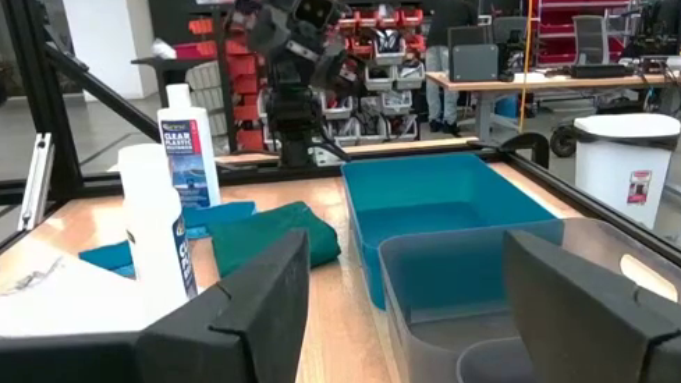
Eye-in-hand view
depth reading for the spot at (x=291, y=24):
57.7 centimeters
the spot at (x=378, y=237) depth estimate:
54.8 centimeters
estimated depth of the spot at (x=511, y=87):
223.7 centimeters
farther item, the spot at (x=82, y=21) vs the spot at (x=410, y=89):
the spot at (x=82, y=21)
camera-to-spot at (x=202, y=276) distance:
48.9 centimeters
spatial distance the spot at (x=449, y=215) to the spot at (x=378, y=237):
11.1 centimeters
